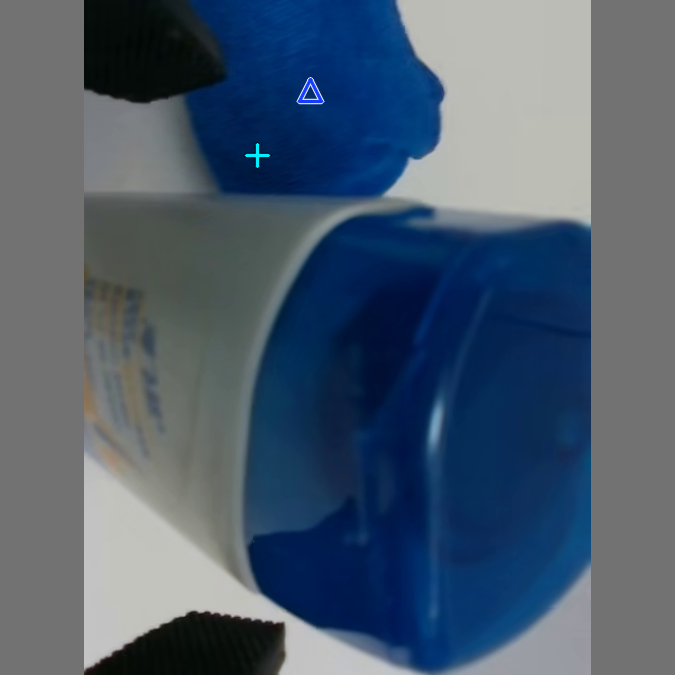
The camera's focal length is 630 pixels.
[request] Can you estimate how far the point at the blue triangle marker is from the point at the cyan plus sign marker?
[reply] Somewhere around 2.2 centimetres.
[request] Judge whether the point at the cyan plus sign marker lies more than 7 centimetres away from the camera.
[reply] yep
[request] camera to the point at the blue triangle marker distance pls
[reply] That's 16.0 centimetres.
